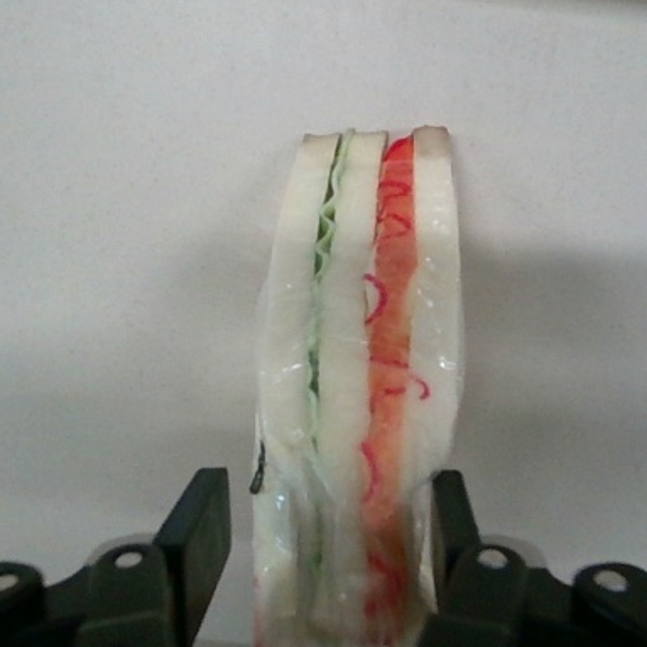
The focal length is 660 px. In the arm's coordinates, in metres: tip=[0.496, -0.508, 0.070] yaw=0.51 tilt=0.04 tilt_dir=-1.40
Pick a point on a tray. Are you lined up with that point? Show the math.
Tray: pixel (39, 213)
Where the gripper would land: (332, 499)
Gap right in the image: about -0.099 m
Gap up in the image: about 0.067 m
Image right, in the arm's axes = (cos(yaw), sin(yaw)) = (cos(0.51), sin(0.51)) = (0.873, 0.488)
Image up, in the arm's axes = (-sin(yaw), cos(yaw)) = (-0.488, 0.873)
Move = gap right * image right + gap up * image up = -0.099 * (0.873, 0.488) + 0.067 * (-0.488, 0.873) = (-0.119, 0.010) m
New position = tip + move = (0.496, -0.508) + (-0.119, 0.010) = (0.377, -0.498) m
Distance to move = sqrt((-0.119)^2 + 0.010^2) = 0.119 m
Lined up (within 0.02 m)? 0.119 >= 0.02, so no
